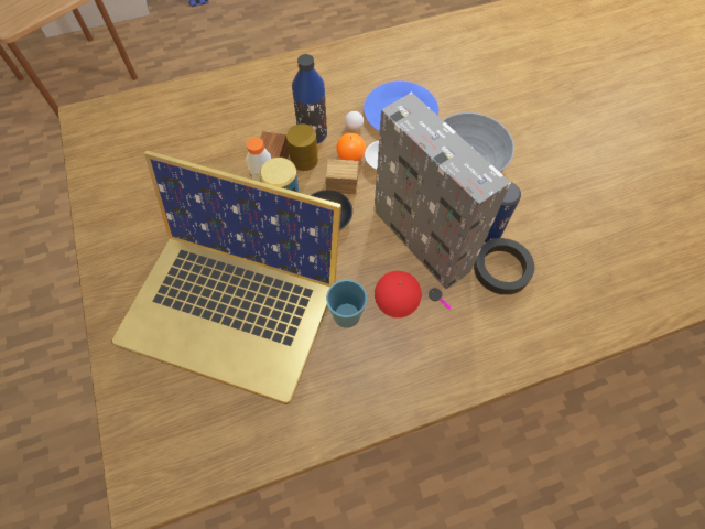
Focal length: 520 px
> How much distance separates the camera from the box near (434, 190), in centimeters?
78.3
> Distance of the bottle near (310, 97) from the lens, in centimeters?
98.6
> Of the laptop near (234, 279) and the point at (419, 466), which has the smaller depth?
laptop near (234, 279)
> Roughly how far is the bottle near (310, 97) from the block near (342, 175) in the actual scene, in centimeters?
15.8
